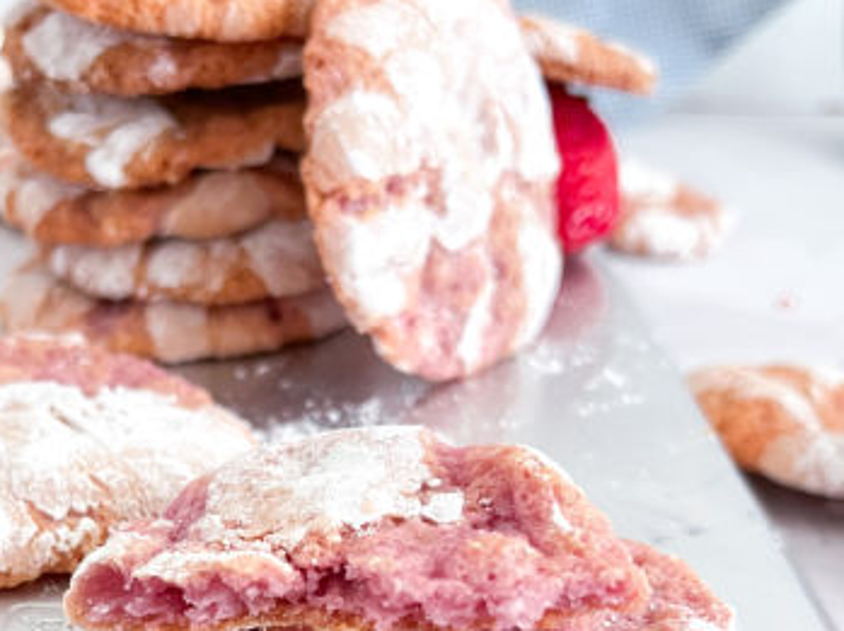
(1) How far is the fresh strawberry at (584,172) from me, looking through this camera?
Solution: 39.4 cm.
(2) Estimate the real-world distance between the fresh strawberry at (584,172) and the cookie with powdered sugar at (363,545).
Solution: 14.8 cm.
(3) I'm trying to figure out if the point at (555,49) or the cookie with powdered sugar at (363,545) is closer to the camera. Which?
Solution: The cookie with powdered sugar at (363,545).
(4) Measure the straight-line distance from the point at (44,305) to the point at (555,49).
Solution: 8.5 cm.
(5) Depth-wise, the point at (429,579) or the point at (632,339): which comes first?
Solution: The point at (429,579).
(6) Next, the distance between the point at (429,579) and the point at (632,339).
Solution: 13.5 cm.
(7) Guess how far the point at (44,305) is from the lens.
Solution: 37.8 cm.
